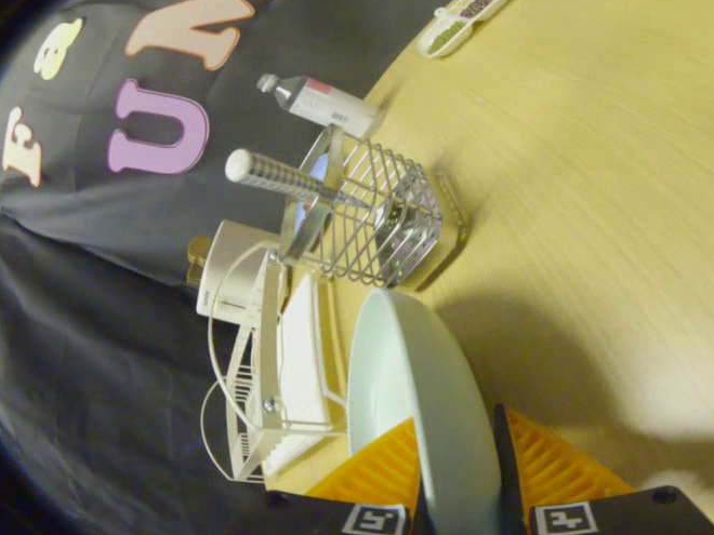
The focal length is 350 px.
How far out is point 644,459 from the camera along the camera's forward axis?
85 mm

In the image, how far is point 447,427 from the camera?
8.6cm

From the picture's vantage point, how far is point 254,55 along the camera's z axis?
0.61 meters

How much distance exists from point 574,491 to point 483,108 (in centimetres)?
30.4

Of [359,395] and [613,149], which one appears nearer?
[613,149]

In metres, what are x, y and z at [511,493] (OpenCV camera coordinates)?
(0.035, 0.070, 0.070)

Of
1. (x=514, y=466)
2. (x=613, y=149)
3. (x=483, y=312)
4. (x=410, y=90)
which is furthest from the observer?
(x=410, y=90)

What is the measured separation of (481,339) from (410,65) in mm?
468

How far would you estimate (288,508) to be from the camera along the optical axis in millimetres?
68

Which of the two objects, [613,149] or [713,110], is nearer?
[713,110]

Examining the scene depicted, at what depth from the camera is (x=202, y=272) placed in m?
0.58

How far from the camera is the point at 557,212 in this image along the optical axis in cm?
16.4

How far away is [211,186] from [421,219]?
2.721 feet

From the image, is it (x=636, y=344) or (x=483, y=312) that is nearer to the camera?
(x=636, y=344)

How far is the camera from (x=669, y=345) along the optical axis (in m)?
0.09

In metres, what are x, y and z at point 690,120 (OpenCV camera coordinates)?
(0.146, -0.086, 0.096)

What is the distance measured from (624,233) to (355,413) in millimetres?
217

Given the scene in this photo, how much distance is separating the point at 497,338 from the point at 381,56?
2.371ft

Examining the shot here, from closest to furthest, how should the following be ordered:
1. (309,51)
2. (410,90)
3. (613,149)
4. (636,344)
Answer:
(636,344) < (613,149) < (410,90) < (309,51)

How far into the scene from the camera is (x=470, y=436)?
0.09 m

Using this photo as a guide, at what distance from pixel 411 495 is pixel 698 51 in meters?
0.28

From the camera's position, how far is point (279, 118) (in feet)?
2.47

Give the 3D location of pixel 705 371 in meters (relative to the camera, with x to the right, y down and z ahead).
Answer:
(0.119, 0.045, 0.075)
